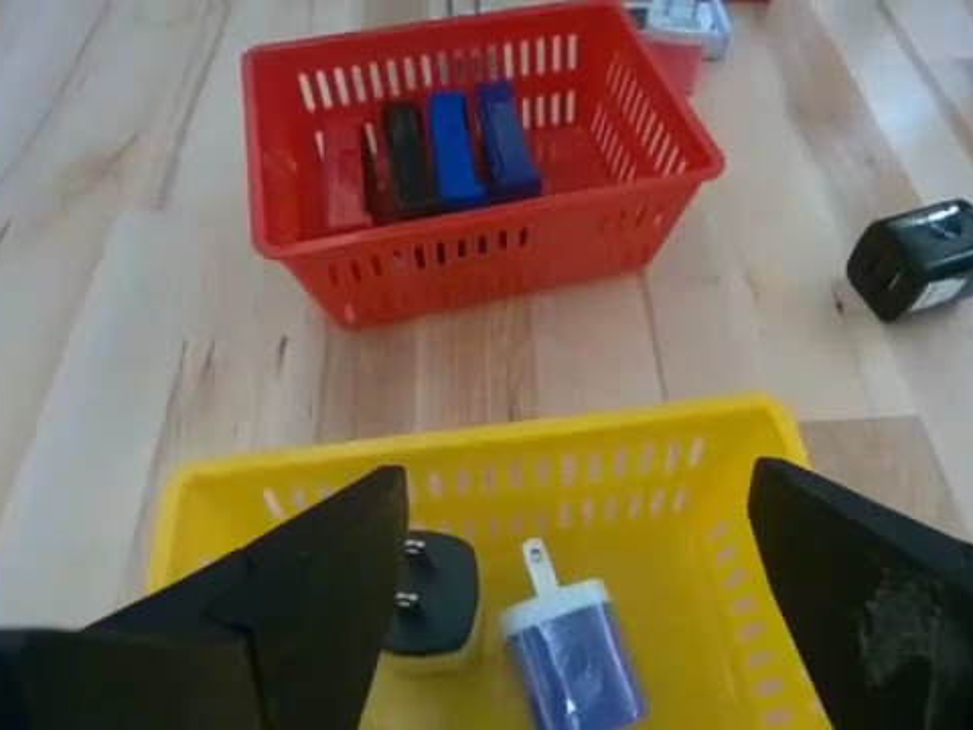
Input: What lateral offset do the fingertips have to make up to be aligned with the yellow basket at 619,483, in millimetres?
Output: Should be 15 millimetres right.
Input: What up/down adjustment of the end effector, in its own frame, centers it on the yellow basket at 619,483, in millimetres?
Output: Go 36 millimetres down.
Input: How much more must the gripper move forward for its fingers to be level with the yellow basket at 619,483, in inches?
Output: Approximately 2.5 inches.
